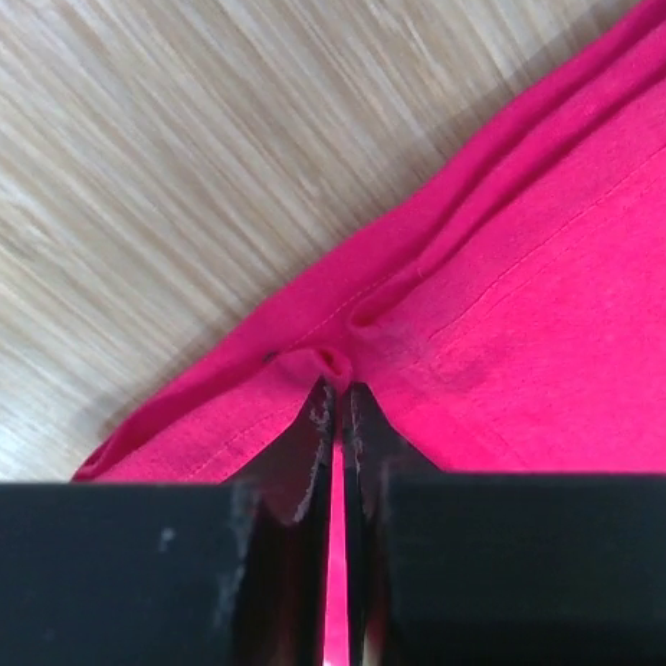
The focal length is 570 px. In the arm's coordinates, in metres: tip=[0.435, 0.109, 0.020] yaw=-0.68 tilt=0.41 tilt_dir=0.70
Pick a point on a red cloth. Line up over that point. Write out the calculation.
Red cloth: pixel (589, 299)
Going straight down, the gripper lands at: (340, 380)
Offset right in the image ~ 0.064 m
Offset up in the image ~ 0.024 m
Image right, in the arm's axes = (cos(yaw), sin(yaw)) = (cos(-0.68), sin(-0.68)) = (0.778, -0.629)
Image up, in the arm's axes = (-sin(yaw), cos(yaw)) = (0.629, 0.778)
Move = offset right * image right + offset up * image up = 0.064 * (0.778, -0.629) + 0.024 * (0.629, 0.778) = (0.065, -0.022) m
Goal = tip + move = (0.435, 0.109) + (0.065, -0.022) = (0.500, 0.087) m
Length of the move = sqrt(0.065**2 + (-0.022)**2) = 0.069 m
Lined up before moving (within 0.02 m)? 0.069 >= 0.02, so no
